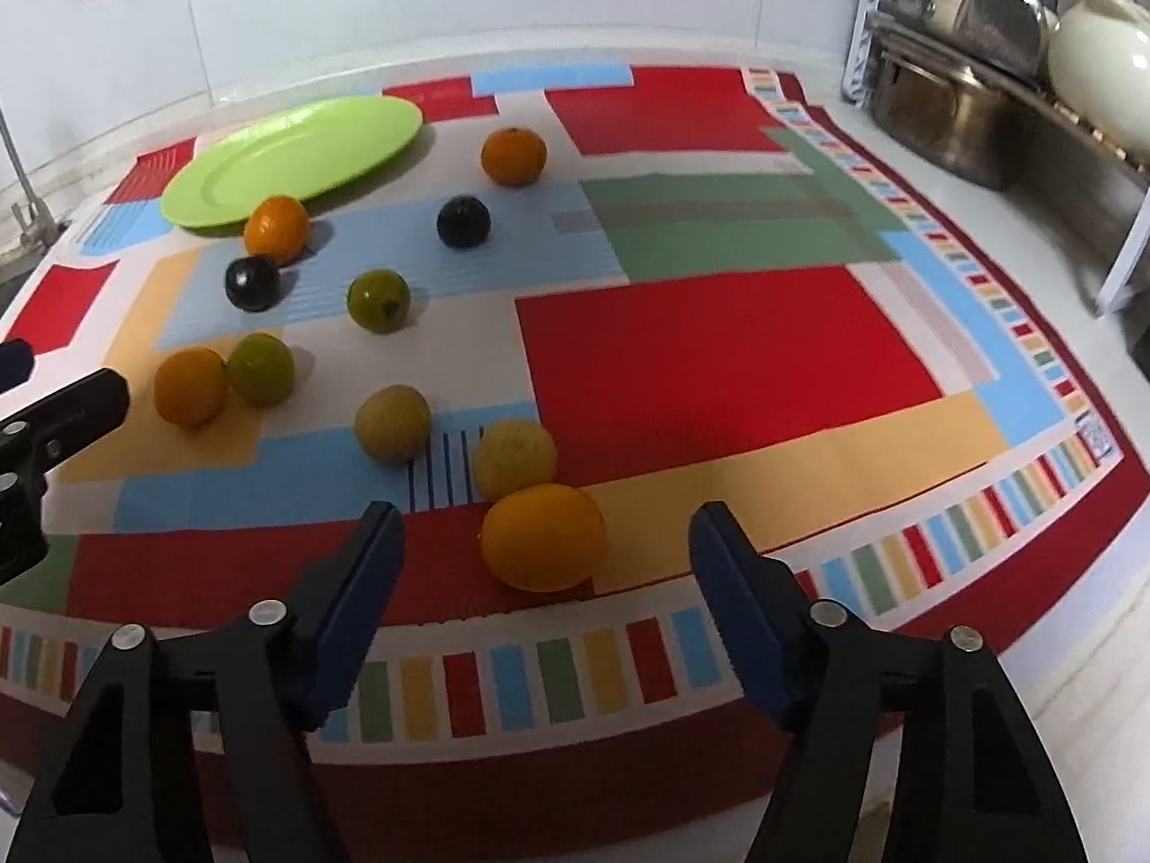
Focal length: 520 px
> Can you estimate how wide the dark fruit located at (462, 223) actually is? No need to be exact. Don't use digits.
Three centimetres
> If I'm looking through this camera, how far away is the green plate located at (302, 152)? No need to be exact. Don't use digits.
Thirty-six centimetres
